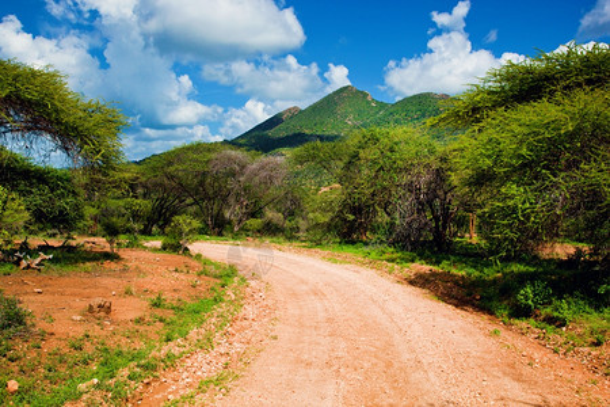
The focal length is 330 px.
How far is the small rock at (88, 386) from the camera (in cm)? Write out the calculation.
Opposite edges: (77, 390), (99, 380)
True span ≈ 34.3 cm
Span in pixels = √((99 − 77)² + (390 − 380)²) = 24 px
Distance from the camera = focal length × true span ÷ span in pixels = 330 × 34.3 ÷ 24 = 471.6 cm
